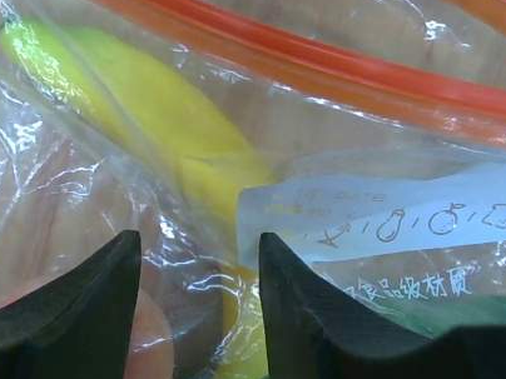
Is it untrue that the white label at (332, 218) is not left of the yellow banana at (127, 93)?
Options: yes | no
no
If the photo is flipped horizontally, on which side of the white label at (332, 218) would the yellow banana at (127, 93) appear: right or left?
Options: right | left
right
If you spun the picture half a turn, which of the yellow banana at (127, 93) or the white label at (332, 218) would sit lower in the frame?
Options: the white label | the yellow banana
the yellow banana
